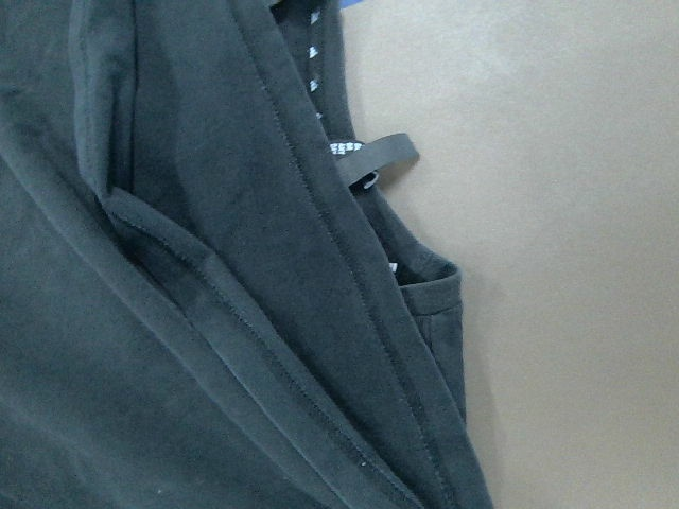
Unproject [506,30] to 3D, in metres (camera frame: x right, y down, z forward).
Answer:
(0.090, -0.121, 0.266)

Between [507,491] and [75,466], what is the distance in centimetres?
23.1

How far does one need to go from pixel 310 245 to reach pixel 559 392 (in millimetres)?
144

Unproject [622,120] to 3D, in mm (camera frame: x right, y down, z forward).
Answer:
(142, -67, 248)

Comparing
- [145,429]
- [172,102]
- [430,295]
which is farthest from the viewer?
[172,102]

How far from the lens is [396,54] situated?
0.910 ft

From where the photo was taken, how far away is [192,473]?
25.5cm

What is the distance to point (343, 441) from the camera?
239mm

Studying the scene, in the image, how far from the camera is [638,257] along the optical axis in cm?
23.8

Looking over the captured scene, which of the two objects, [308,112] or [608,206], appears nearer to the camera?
[608,206]

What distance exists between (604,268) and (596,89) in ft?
0.305

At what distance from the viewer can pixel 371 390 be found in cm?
24.3

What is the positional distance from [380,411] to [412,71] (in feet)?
0.603

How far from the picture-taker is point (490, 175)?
0.846 ft

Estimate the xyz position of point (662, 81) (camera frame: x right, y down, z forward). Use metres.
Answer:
(0.162, -0.087, 0.246)

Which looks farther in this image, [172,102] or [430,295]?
[172,102]

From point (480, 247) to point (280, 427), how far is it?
13.5 centimetres

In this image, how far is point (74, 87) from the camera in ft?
0.970

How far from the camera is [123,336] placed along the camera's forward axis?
0.275m

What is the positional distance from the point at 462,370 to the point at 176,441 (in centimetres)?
15.4

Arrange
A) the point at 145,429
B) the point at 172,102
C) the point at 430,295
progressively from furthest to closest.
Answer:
the point at 172,102
the point at 145,429
the point at 430,295

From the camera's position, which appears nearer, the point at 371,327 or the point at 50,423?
the point at 371,327

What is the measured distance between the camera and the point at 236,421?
249 millimetres
